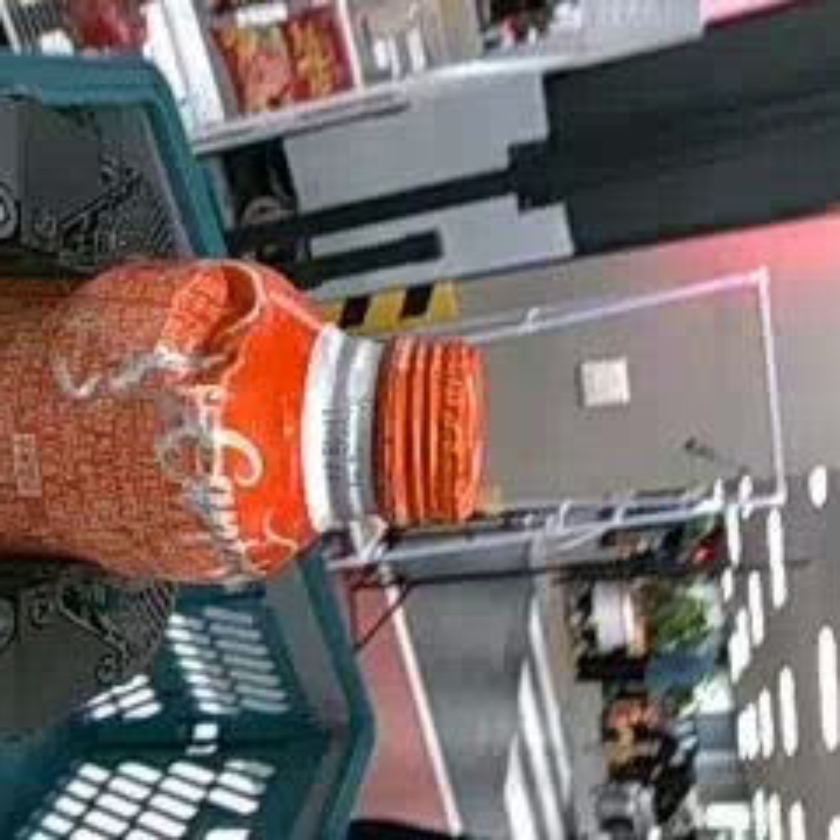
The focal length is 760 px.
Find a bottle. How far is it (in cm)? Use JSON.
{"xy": [131, 421], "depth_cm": 12.4}
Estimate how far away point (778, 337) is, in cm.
200.7
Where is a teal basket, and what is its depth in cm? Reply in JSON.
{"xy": [218, 750], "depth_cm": 53.6}
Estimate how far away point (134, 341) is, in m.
0.127
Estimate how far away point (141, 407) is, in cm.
12.4
